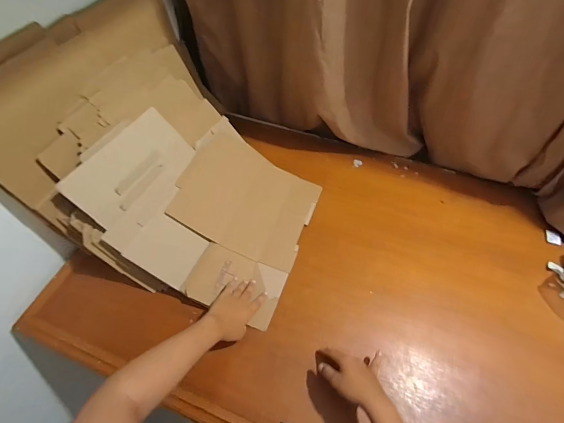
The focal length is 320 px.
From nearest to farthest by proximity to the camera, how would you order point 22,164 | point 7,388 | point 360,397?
point 360,397 < point 22,164 < point 7,388

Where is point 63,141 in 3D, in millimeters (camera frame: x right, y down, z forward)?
(-416, -133, 603)

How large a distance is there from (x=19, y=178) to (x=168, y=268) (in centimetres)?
30.5

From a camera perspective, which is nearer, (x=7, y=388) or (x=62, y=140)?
(x=62, y=140)

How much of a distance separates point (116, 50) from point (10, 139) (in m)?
0.281

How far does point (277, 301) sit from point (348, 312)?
0.496ft

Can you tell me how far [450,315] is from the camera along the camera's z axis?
2.098 feet

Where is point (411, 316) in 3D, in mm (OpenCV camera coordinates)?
(269, 218, 657)

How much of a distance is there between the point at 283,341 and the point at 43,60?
679 millimetres

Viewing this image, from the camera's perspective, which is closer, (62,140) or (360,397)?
(360,397)

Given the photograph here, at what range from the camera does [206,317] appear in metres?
0.554

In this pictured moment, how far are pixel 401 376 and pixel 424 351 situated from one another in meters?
0.069

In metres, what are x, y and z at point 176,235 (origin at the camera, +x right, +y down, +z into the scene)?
(-0.233, 0.054, 0.699)

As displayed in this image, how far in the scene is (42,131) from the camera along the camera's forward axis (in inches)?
22.50

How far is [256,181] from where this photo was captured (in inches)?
31.30

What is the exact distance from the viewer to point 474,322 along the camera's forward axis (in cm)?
62.2

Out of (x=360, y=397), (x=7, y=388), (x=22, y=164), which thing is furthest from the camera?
(x=7, y=388)

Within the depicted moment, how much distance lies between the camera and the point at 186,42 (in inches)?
35.96

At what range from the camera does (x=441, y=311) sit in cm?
64.5

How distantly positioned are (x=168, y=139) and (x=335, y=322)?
0.545 meters

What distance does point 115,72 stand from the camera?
26.32 inches

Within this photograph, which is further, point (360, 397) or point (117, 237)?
point (117, 237)

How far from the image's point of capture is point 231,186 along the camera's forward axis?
77.3 cm
